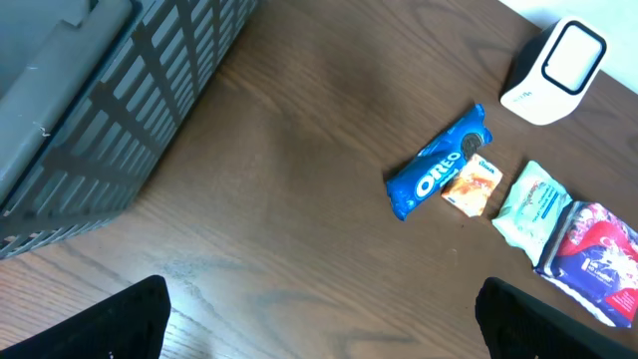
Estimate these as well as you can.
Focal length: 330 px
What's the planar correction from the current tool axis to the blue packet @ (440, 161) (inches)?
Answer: right: 6.0 inches / down: 3.5 inches
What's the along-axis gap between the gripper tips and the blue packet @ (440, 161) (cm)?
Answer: 31.2 centimeters
